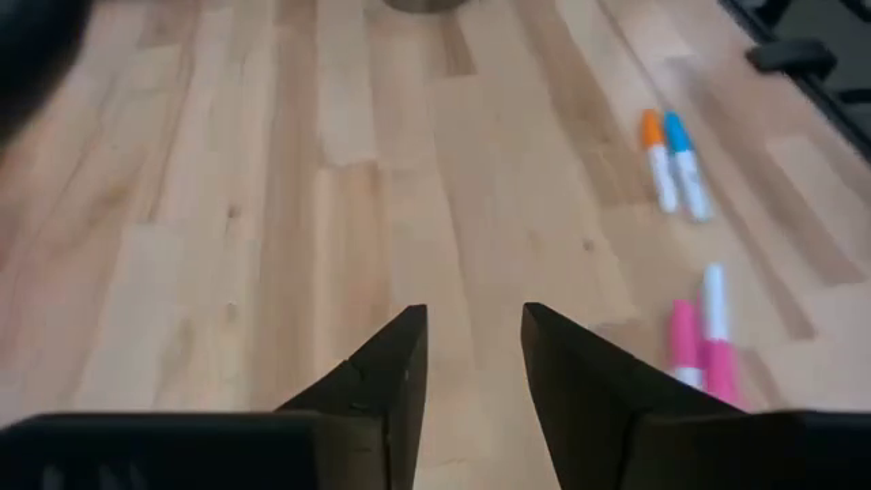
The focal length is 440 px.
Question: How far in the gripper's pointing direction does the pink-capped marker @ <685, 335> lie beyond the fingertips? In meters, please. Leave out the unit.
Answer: 0.099

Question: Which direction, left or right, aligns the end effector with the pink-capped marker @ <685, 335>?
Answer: right

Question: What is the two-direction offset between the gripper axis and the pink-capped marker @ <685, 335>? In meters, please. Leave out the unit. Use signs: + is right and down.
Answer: [0.115, 0.062]

